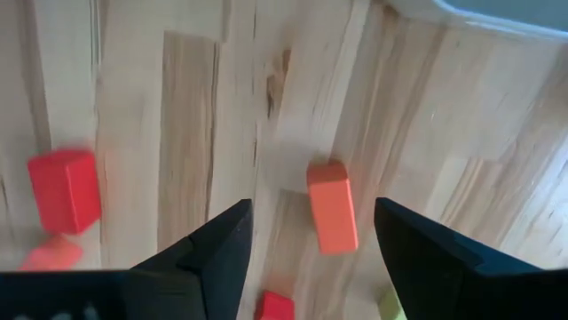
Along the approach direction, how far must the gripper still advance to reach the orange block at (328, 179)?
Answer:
The orange block at (328, 179) is 9.1 cm ahead.
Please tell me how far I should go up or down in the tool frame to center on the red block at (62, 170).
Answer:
The up/down move of the end effector in its own frame that lines it up with the red block at (62, 170) is 2.4 cm down.
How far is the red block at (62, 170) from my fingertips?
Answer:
approx 20.2 cm
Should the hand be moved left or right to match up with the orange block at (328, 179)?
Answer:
I'd say right.
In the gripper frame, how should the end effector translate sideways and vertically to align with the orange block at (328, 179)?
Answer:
It's 1.8 cm to the right and 2.8 cm down in the gripper's frame.
